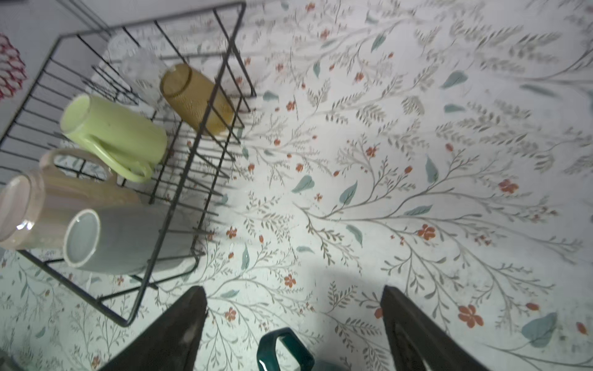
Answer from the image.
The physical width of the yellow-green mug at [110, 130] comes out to 8cm.
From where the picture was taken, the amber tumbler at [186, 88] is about 26cm away.
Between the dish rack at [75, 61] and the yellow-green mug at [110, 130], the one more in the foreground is the yellow-green mug.
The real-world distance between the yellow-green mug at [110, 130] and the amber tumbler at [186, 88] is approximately 12cm.
